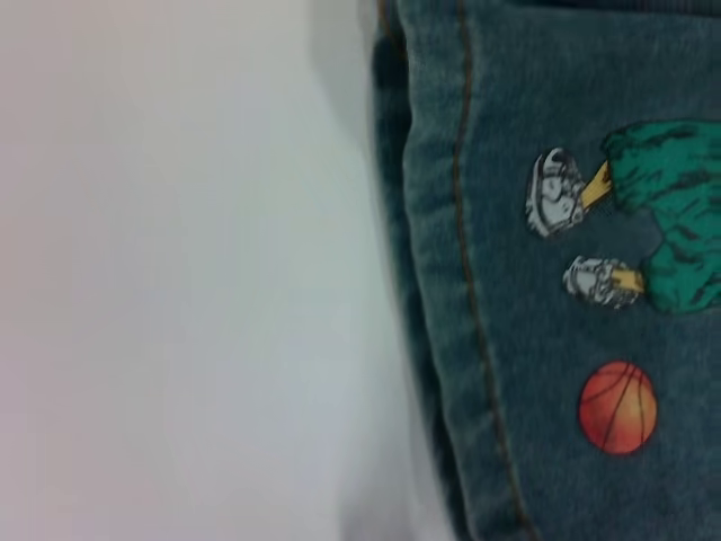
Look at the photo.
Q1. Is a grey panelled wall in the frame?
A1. no

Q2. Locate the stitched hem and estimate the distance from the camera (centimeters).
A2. <451, 282>, 19.8 cm

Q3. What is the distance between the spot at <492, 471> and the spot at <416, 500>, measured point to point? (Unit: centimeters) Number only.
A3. 2.4

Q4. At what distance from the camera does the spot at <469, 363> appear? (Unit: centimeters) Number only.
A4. 19.9

